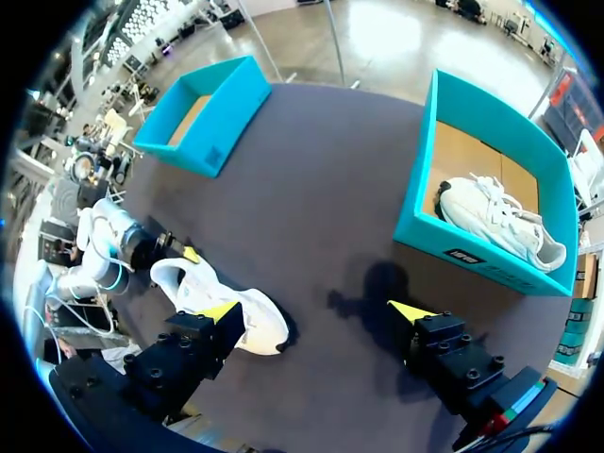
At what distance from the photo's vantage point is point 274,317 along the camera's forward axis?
0.290 meters

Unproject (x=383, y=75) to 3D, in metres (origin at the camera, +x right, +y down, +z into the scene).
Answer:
(0.627, -1.433, 1.327)

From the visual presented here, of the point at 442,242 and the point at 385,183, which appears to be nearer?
the point at 442,242

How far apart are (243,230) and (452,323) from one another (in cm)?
37.4

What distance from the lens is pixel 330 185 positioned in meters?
0.357

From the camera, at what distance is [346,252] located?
32.7 centimetres

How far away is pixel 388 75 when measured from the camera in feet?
4.330

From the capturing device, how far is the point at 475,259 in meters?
0.203

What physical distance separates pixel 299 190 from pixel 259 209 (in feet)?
0.292

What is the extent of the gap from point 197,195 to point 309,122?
321 millimetres

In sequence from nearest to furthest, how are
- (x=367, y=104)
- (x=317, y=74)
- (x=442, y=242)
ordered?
(x=442, y=242)
(x=367, y=104)
(x=317, y=74)

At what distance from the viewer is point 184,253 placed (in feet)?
1.125

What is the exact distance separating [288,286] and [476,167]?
44.4 centimetres

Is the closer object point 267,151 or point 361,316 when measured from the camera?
point 361,316

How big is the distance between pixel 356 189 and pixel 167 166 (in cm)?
59.4

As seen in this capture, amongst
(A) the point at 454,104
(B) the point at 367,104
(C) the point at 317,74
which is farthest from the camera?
(C) the point at 317,74

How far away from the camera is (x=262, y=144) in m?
0.412

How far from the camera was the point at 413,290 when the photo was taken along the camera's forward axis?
0.953 feet

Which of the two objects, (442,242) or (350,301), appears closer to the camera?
(442,242)

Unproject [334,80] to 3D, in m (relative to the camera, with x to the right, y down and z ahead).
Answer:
(0.174, -1.373, 1.415)

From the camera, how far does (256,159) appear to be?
0.407 m

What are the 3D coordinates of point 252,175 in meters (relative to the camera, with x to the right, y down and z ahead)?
(-0.135, -0.123, 0.400)

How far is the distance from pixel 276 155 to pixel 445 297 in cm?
43.1
